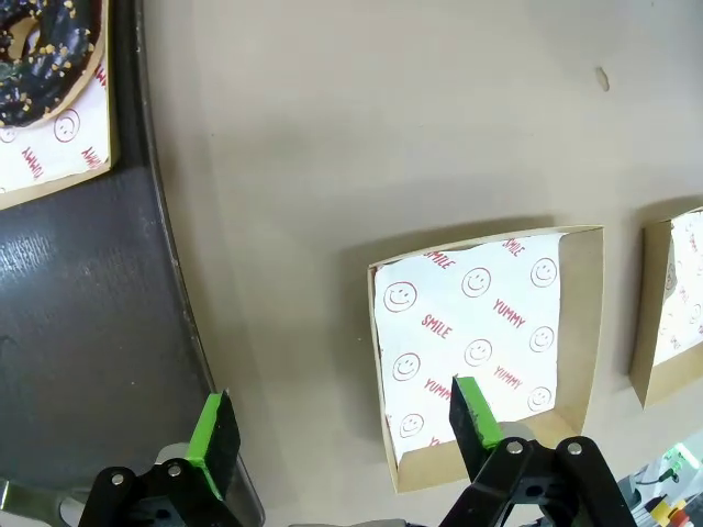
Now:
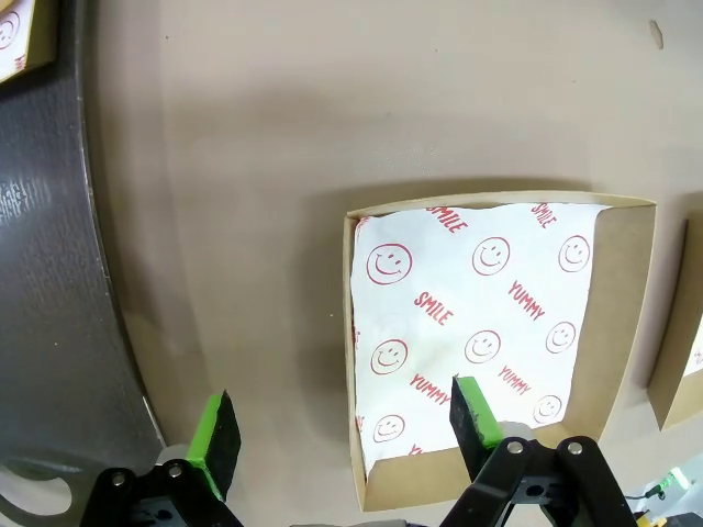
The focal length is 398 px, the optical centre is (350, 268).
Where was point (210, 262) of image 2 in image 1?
[265, 307]
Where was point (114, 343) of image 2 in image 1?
[188, 376]
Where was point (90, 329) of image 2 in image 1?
[167, 368]
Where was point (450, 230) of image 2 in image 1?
[443, 267]
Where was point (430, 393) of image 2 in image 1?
[440, 393]
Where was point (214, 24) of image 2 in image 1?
[252, 125]
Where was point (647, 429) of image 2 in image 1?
[633, 410]
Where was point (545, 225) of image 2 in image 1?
[516, 254]
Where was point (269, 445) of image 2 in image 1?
[317, 448]
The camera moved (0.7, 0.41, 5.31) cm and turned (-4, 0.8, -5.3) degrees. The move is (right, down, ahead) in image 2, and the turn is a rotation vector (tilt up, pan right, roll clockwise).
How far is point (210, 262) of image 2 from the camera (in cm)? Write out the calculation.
Match in image 1: (265, 307)
Lens distortion: small
Corrected for the turn = (265, 307) rotated by (4, -0.8, 5.3) degrees = (258, 271)
Shift in x = 258 - 210 = 48 px
Pixels from centre = 258 - 350 = -92 px
Depth = (focal length * move right - pixels from centre * move ahead) / shift = (398 * 0.7 - (-92) * 5.31) / 48 = (278.6 - (-488.52)) / 48 = 767.12 / 48 = 16.0 cm
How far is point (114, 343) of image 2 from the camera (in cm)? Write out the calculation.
Match in image 1: (188, 376)
Lens distortion: too large to triangulate
Estimated depth ~ 15.4 cm
